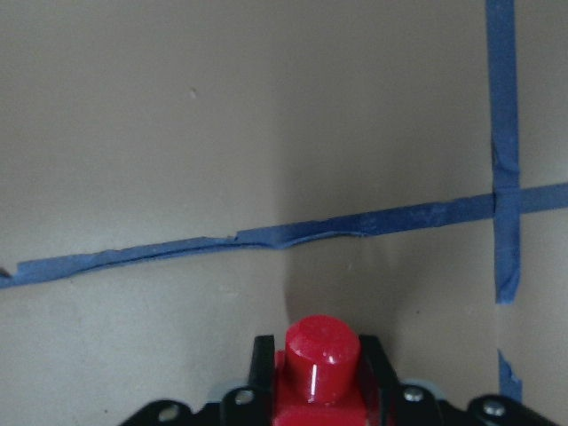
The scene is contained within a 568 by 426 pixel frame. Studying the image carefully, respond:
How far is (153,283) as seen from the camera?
0.559 feet

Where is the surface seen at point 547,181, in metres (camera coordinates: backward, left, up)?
(-0.163, -0.103, 0.012)

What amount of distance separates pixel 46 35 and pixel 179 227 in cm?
8.4

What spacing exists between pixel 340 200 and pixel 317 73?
4.9 cm

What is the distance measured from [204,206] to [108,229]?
0.040m

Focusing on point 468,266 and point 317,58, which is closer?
point 317,58

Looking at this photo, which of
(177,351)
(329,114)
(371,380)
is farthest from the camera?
(177,351)

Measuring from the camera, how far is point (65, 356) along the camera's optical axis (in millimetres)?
178

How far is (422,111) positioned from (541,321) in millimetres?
106

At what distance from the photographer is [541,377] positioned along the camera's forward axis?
0.603ft

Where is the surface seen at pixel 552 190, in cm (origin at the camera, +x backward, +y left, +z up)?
(-16.3, -10.6, 0.9)

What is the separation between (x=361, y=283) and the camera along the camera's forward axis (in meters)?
0.171

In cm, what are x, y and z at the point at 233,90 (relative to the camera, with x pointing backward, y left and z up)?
(-15.3, 1.9, 4.5)

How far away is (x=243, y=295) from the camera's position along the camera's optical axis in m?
0.172

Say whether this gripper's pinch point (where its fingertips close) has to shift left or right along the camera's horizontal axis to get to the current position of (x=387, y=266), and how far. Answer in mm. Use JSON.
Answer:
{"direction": "right", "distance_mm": 30}

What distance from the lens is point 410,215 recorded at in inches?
6.48

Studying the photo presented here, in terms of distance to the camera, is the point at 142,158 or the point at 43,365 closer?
the point at 142,158

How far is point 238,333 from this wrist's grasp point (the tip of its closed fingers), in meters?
0.036

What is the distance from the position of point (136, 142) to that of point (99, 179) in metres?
0.021

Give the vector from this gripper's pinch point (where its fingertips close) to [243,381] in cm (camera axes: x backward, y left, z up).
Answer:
(-2.2, 3.0, -1.7)

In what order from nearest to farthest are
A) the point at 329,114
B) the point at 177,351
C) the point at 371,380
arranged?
the point at 371,380
the point at 329,114
the point at 177,351

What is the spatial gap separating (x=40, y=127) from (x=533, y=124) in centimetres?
18.7

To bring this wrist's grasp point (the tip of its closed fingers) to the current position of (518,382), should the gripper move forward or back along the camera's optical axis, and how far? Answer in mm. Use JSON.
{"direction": "forward", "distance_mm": 24}

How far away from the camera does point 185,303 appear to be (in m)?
0.173

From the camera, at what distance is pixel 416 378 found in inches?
7.19

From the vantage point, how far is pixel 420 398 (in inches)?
4.35
